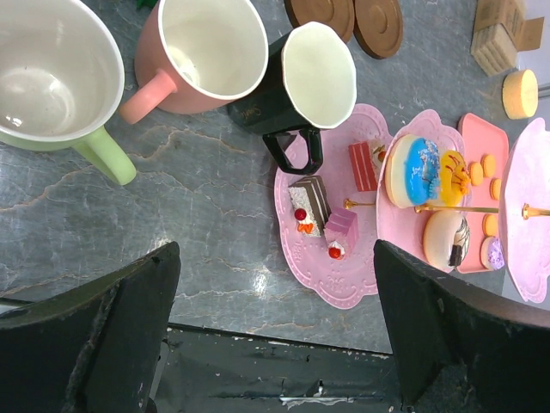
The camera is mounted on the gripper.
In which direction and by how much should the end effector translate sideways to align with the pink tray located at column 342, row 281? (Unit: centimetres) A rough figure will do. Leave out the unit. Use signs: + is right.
8

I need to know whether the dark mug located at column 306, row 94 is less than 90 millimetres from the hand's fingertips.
nope

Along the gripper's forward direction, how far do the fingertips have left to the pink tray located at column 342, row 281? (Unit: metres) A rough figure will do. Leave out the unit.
0.13

